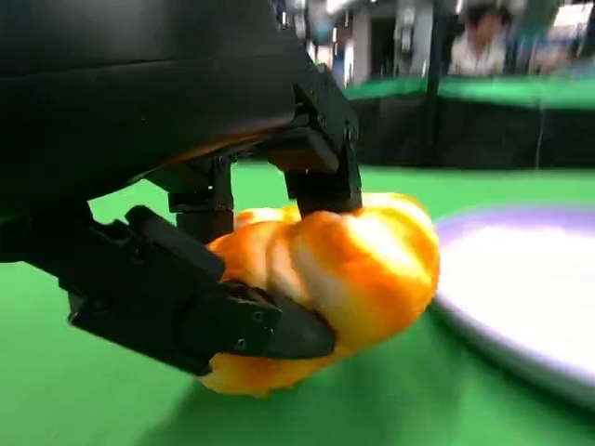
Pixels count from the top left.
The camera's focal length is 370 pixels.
From the lens, the spot at (119, 351) is about 18.9 centimetres away.
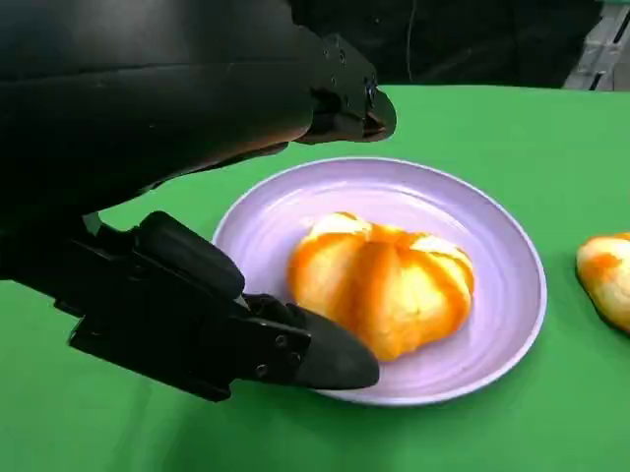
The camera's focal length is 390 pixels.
From the lens, the spot at (453, 148) is about 38.6 centimetres away.
